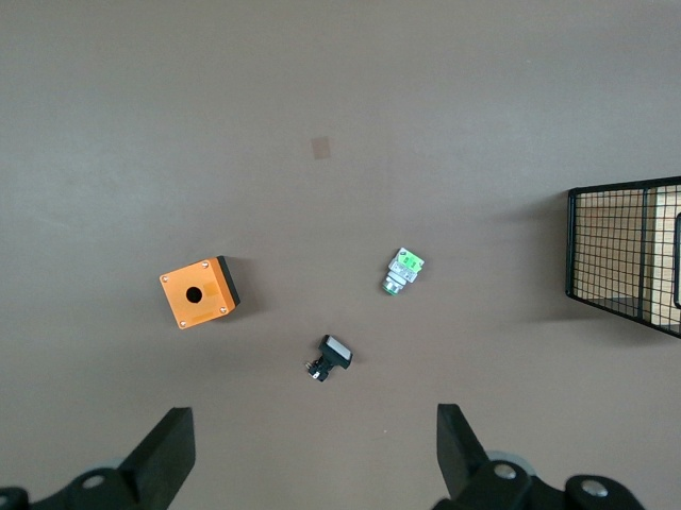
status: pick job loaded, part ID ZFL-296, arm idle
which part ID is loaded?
ZFL-296
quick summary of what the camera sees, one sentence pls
A plain grey surface holds an orange box with a round hole, two small connector-like parts and a wire basket at the right edge, with gripper fingers showing at the bottom.
dist the rack @ (629, 255) to the orange box @ (197, 293)?
~564 millimetres.
What is the depth value of the orange box @ (197, 293)?
~545 millimetres.
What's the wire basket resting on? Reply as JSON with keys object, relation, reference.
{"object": "wire basket", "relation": "on", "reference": "grey surface"}
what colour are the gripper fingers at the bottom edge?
The gripper fingers are black.
Say the depth of the rack @ (629, 255).
~527 millimetres.
